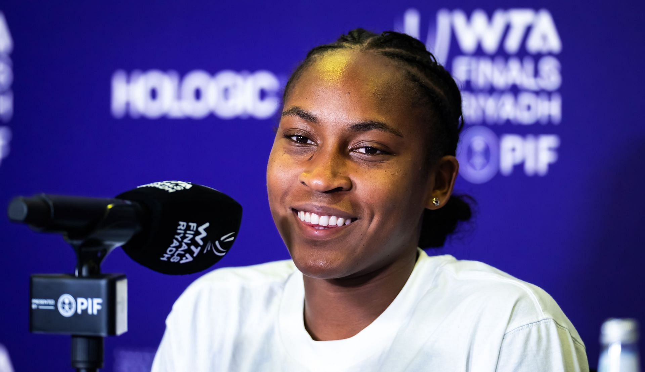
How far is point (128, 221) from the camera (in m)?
3.418
